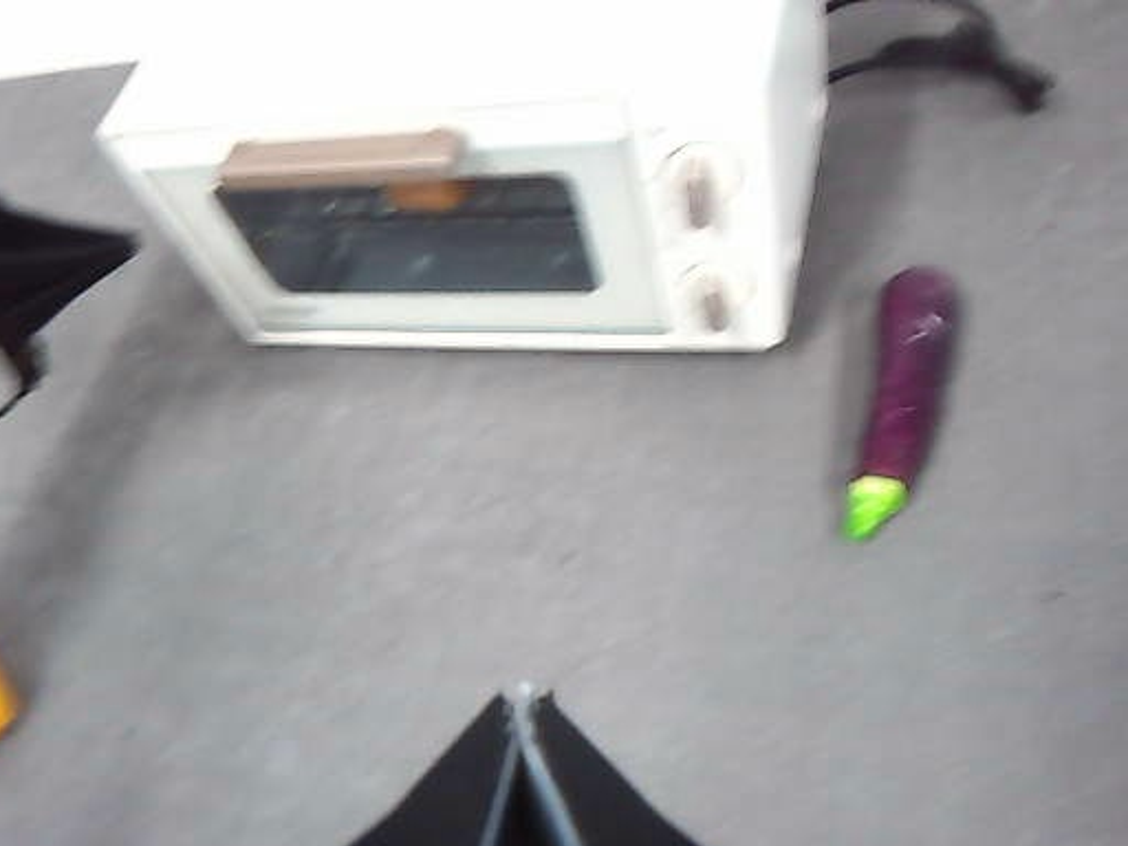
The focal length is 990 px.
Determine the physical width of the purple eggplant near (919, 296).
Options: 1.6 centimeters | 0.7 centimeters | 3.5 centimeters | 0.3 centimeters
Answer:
3.5 centimeters
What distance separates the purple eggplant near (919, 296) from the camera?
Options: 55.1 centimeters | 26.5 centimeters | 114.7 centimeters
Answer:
55.1 centimeters
